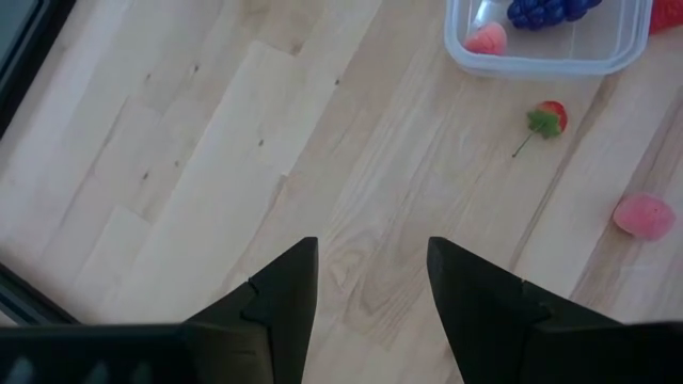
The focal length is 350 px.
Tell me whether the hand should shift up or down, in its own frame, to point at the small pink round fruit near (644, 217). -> down
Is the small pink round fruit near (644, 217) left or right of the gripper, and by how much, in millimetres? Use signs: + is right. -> 190
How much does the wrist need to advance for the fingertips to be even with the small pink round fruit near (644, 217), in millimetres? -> 114
